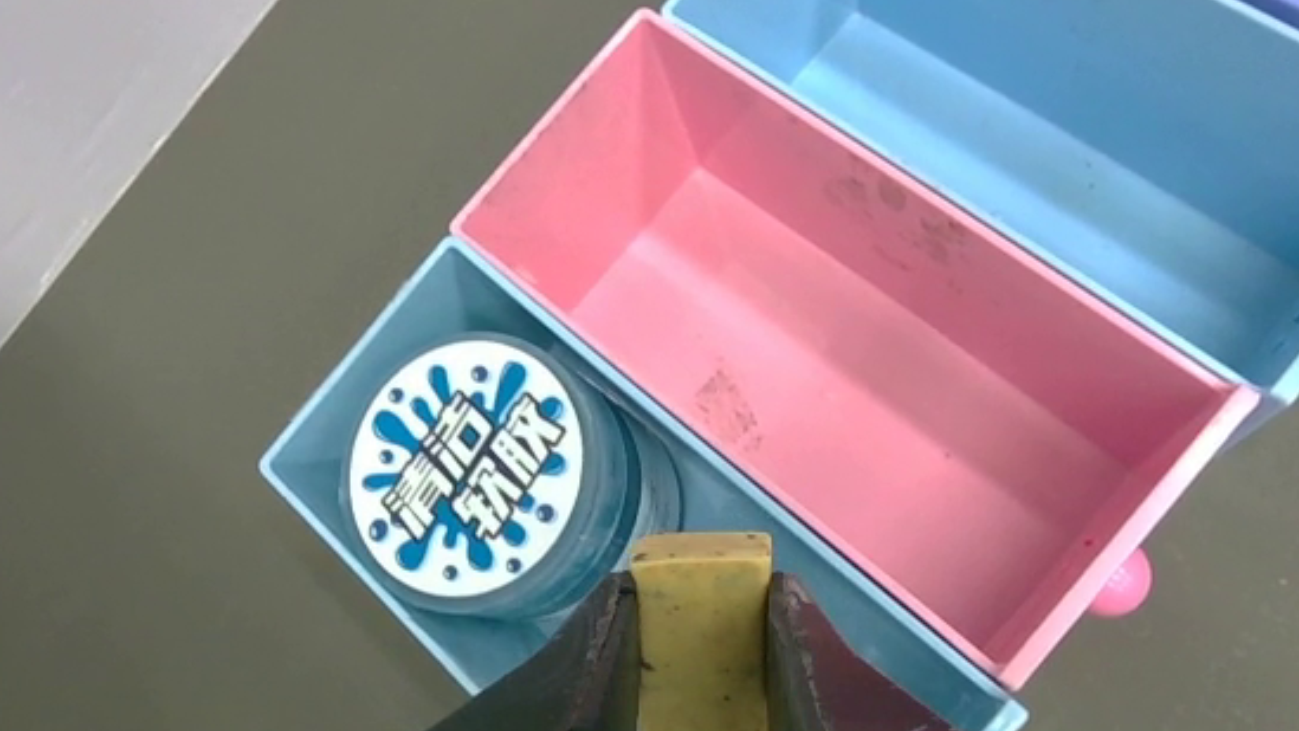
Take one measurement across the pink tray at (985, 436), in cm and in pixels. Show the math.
Physical size ≈ 16.6 cm
Opposite edges: (572, 84), (1134, 545)
Size in pixels = √((1134 − 572)² + (545 − 84)²) = 727 px
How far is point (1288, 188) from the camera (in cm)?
22.8
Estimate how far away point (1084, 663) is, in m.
0.240
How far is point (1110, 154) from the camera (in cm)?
26.5
